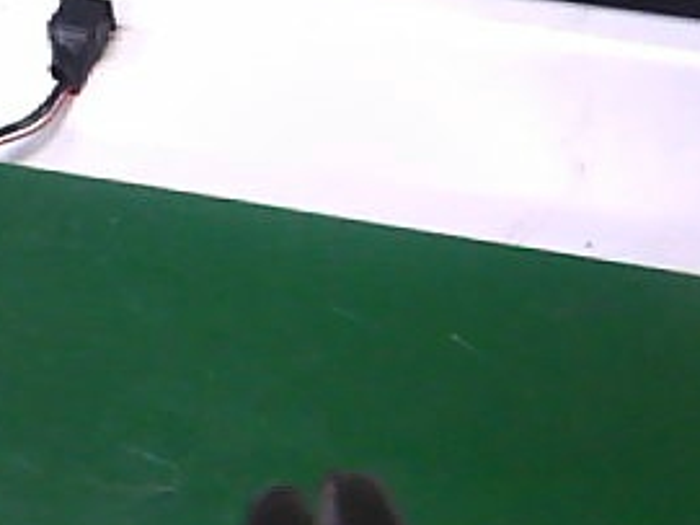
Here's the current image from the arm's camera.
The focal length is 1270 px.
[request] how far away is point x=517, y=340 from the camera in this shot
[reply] About 32.7 cm.
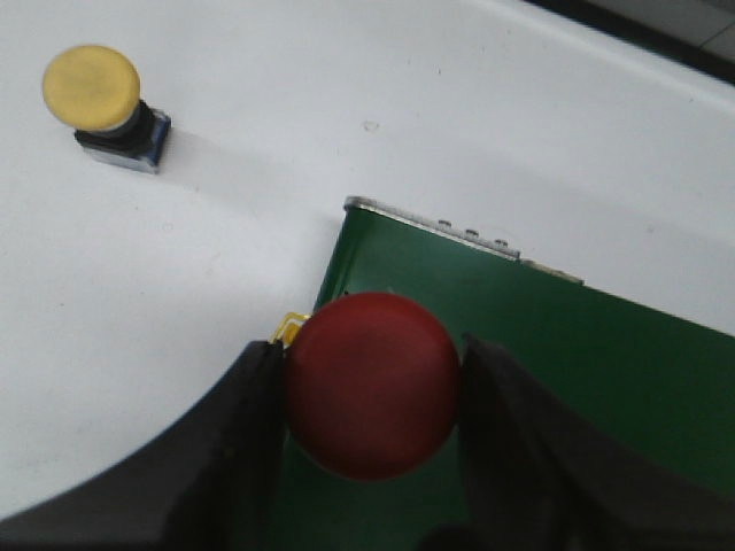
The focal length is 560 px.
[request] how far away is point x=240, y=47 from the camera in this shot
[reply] About 32.4 cm.
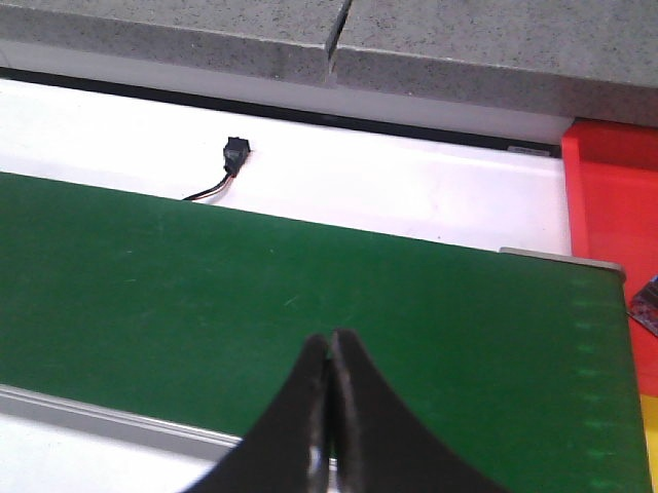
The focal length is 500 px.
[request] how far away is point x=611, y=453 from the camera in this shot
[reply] About 26.1 cm.
